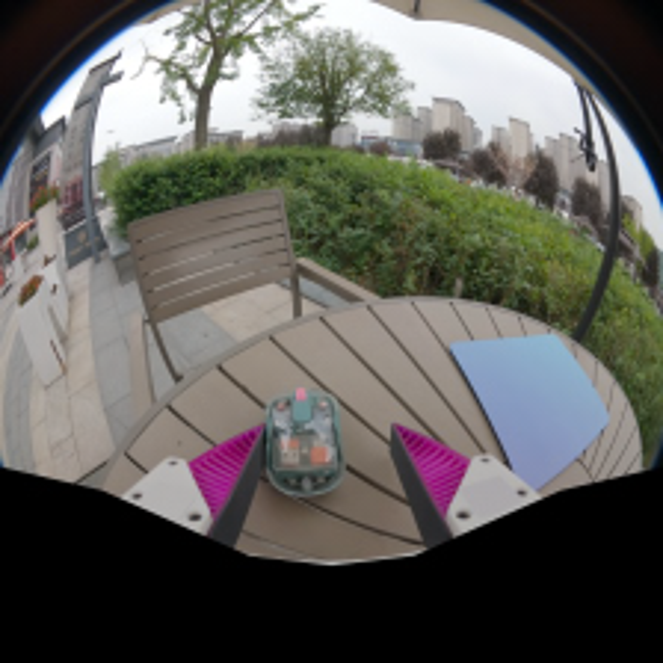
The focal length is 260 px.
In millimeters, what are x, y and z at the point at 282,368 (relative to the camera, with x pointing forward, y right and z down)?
(267, -52, 40)

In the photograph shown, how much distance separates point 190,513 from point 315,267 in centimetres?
76.1

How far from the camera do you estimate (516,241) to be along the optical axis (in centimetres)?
116.5

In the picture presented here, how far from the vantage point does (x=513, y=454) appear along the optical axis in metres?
0.17

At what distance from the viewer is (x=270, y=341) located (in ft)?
0.98

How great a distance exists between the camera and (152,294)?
56.1 centimetres

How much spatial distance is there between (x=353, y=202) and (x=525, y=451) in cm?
217.0

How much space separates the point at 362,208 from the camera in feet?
6.17

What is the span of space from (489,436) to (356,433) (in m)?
0.13

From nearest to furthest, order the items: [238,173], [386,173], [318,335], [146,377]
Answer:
[318,335], [146,377], [386,173], [238,173]

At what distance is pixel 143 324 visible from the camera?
20.84 inches

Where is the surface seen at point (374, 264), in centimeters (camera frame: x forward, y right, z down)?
(180.9, 30.5, -47.3)

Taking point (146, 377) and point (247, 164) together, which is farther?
point (247, 164)

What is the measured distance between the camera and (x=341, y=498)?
16.3cm

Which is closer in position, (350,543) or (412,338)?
(350,543)

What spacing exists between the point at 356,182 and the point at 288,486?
2604mm

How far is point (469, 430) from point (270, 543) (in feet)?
0.65

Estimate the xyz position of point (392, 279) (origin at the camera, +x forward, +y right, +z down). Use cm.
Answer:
(171.9, 41.2, -34.9)

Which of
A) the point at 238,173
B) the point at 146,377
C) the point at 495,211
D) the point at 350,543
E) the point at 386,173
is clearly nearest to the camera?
the point at 350,543

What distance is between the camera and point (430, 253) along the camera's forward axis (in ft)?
5.02

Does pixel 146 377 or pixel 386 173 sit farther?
pixel 386 173

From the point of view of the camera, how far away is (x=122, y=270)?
75.04 inches

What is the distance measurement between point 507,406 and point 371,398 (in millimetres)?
152
